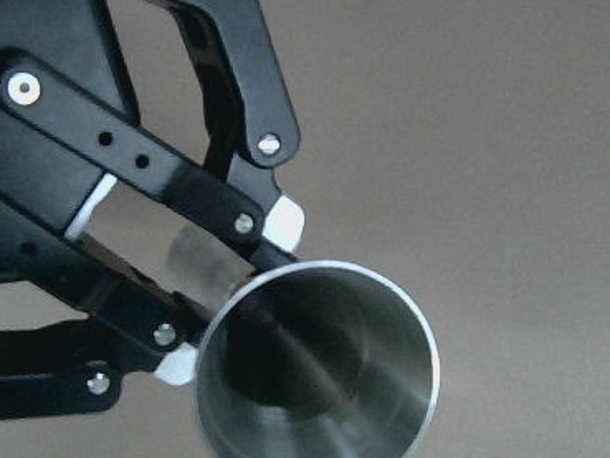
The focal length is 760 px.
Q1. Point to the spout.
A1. spout not visible

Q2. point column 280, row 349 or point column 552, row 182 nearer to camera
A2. point column 280, row 349

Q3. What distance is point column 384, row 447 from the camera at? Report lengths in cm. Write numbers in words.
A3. fifteen centimetres

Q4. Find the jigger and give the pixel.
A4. column 319, row 379

